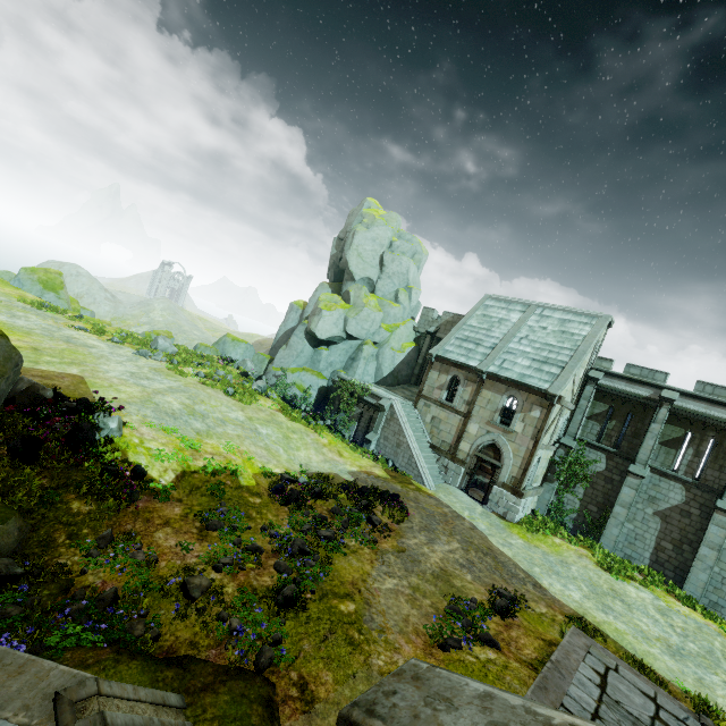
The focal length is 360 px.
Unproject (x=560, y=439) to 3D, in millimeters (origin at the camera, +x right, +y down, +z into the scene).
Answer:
(12576, 4865, 23062)

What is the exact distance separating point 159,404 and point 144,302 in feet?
204

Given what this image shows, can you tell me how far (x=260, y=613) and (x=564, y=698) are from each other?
6599 mm

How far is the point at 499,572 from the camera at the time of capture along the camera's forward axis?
14.5 meters

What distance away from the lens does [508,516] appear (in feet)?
65.3

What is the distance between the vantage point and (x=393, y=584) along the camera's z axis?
11.0 metres

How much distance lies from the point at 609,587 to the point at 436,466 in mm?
10036

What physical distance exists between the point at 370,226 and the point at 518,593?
3035 cm

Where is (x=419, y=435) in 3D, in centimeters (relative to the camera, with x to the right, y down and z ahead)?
(371, 476, 2398)

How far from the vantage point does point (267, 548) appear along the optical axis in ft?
34.8

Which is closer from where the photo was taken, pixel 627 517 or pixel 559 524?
pixel 627 517

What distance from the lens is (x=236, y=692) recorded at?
6.29 m

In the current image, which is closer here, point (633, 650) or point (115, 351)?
point (633, 650)

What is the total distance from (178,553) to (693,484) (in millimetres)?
24274

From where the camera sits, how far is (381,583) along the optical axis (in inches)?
429

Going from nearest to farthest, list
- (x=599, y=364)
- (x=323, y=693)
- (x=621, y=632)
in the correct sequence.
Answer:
(x=323, y=693), (x=621, y=632), (x=599, y=364)

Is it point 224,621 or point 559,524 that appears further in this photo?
point 559,524

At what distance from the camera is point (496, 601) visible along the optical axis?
1174 centimetres

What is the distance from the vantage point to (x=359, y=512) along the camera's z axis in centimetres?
1460

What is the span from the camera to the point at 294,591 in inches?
340

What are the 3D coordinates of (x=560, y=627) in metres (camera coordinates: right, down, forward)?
(6.33, 8.47, 11.60)

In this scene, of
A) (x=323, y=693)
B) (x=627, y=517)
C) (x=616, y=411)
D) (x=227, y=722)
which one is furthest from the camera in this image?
(x=616, y=411)

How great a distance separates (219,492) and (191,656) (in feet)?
18.5
